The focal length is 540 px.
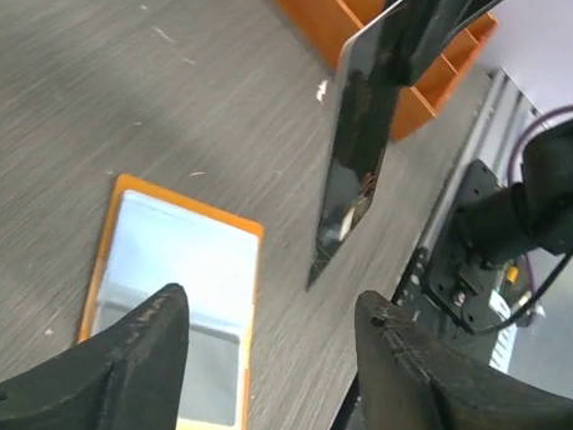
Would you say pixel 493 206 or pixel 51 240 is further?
pixel 493 206

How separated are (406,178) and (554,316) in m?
0.222

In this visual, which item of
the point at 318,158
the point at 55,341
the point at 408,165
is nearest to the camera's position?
the point at 55,341

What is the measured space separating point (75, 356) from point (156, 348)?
1.8 centimetres

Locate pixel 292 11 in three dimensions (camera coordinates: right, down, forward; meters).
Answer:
(0.005, -0.182, 0.490)

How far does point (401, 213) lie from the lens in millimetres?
481

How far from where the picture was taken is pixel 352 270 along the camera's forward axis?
41.7 cm

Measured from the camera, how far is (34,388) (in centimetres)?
7.6

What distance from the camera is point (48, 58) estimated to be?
1.100 feet

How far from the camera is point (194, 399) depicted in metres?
0.290

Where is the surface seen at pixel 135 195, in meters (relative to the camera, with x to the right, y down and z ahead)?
(-0.090, -0.011, 0.321)

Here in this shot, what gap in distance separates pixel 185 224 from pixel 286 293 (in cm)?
8.7

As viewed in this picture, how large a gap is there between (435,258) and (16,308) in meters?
0.332

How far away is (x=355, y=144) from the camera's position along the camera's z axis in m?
0.155

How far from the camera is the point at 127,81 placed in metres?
0.364

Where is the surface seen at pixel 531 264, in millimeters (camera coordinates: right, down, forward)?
(255, 52, 563)

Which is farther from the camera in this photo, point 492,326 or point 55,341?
point 492,326

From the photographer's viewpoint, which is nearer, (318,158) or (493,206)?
(318,158)

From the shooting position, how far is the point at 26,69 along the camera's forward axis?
0.324 metres

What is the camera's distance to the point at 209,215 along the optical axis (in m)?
0.350

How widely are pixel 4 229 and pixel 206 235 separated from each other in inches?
4.51

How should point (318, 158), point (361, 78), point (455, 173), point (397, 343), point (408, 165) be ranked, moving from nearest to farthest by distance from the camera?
point (397, 343) < point (361, 78) < point (318, 158) < point (408, 165) < point (455, 173)

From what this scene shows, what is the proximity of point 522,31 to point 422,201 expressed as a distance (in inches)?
12.87
